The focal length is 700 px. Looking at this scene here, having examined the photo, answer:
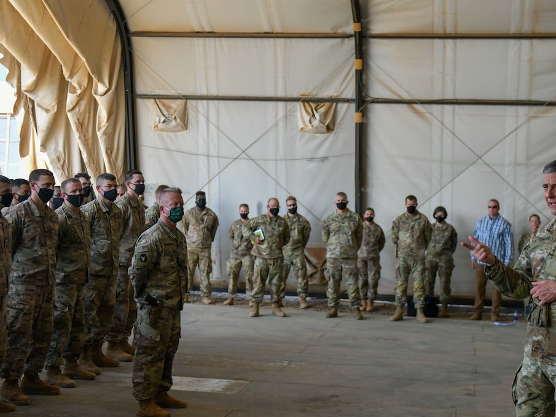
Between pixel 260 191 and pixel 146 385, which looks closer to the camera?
pixel 146 385

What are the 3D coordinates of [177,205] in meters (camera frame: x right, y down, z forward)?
(-0.74, -0.02, 5.10)

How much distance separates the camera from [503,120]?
35.2 feet

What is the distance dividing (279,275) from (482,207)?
3.35 m

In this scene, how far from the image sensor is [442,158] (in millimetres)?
10944

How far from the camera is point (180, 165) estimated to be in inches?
466

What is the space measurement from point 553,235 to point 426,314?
7201 mm

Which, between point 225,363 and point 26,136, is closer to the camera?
point 225,363

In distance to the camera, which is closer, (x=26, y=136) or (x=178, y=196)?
(x=178, y=196)

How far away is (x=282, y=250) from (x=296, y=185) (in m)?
1.23

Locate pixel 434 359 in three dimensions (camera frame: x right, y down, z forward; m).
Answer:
(1.64, 1.59, 7.31)

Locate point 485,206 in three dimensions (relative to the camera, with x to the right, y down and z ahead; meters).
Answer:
(3.22, -0.04, 10.83)

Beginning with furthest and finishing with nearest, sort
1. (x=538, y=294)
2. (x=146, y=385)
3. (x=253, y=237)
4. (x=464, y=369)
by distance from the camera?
(x=253, y=237), (x=464, y=369), (x=146, y=385), (x=538, y=294)

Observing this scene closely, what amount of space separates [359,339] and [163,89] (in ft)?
18.6

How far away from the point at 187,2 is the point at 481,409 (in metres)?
7.85

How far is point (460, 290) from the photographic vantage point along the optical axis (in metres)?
11.0

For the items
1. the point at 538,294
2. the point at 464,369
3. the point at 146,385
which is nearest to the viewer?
the point at 538,294

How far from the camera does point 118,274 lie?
23.1ft

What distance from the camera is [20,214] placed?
543cm

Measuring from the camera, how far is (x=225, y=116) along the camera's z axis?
38.0ft

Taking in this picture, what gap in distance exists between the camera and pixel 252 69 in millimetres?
11370

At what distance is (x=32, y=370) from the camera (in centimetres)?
555

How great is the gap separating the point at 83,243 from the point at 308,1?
6.14m
